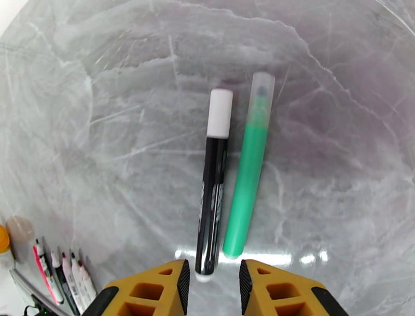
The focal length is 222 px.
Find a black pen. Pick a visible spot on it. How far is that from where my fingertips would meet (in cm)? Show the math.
Where the fingertips would meet: pixel (218, 268), depth ≈ 9.0 cm
Black pen: pixel (212, 197), depth ≈ 14.7 cm
Ahead = object depth − fingertip depth = 14.7 − 9.0 = 5.7 cm
Right of the fingertips ≈ -0.3 cm
Down from the fingertips ≈ -2.3 cm
Distance = √(ahead² + right² + down²) = √(5.7² + (-0.3)² + (-2.3)²) = 6.2 cm
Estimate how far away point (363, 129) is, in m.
0.13
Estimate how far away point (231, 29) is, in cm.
14.6
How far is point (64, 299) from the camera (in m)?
0.26
